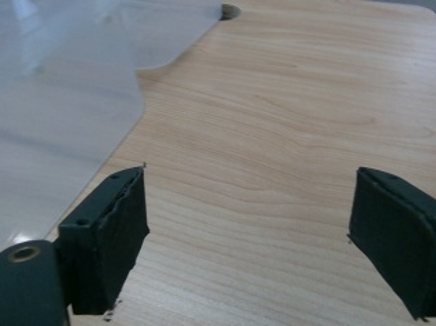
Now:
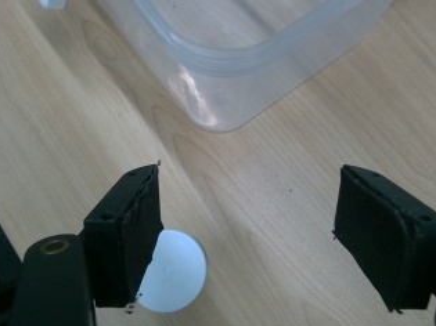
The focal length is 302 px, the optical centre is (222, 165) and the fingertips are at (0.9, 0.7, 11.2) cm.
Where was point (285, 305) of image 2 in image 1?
out of view
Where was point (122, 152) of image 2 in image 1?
out of view
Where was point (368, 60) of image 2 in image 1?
[156, 124]
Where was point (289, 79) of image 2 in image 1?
[81, 176]
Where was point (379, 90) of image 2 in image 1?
[178, 141]
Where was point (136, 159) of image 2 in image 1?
out of view
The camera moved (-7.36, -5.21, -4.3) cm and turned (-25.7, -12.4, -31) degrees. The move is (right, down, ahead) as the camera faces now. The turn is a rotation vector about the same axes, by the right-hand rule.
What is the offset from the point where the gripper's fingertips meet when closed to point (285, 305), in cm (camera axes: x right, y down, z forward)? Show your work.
Same point in image 1: out of view, so can't triangulate
Estimated depth ≈ 19.6 cm
Right of the camera ≈ 4.2 cm
Down from the camera ≈ 9.2 cm
Offset = (right, down, depth) - fingertips = (4.2, 9.2, 19.6) - (0.9, 0.7, 11.2) = (3.3, 8.5, 8.4) cm
Is that point where the fingertips would close? no
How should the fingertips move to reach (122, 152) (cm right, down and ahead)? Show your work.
Same point in image 1: out of view, so can't triangulate
Estimated depth ≈ 21.9 cm
Right of the camera = (x - centre x) * depth / focal length = (122 - 222) * 21.9 / 302 = -7.3 cm
Down from the camera = (y - centre y) * depth / focal length = (152 - 165) * 21.9 / 302 = -0.9 cm
Offset = (right, down, depth) - fingertips = (-7.3, -0.9, 21.9) - (0.9, 0.7, 11.2) = (-8.2, -1.6, 10.7) cm
Is that point where the fingertips would close? no
